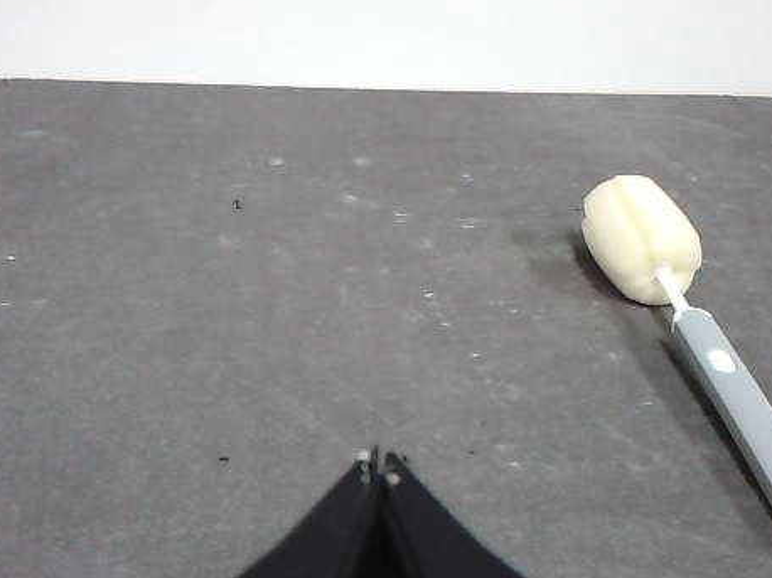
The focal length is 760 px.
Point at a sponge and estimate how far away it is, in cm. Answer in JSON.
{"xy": [637, 231], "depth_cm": 40.4}
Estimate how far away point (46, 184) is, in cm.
51.0
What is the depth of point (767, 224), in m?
0.53
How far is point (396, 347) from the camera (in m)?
0.38
